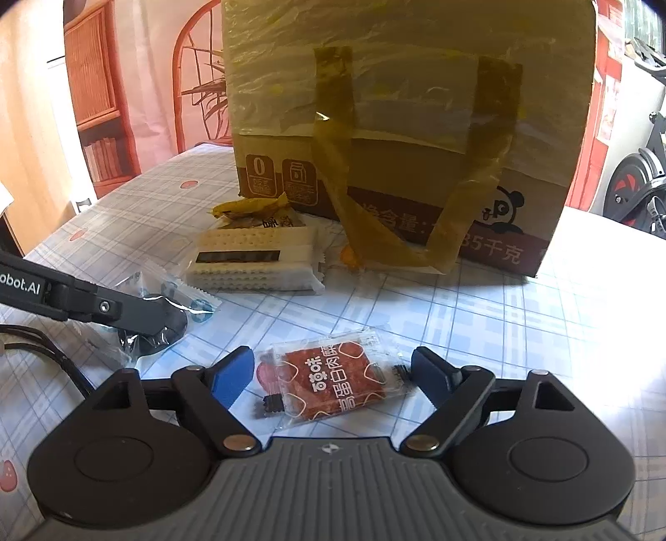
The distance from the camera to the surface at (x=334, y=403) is 14 cm.
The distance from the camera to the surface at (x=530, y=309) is 18 cm.
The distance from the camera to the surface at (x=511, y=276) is 21 cm.
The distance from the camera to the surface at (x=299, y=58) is 19 cm.
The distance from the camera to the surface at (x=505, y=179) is 17 cm.
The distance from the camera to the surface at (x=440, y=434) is 6 cm.
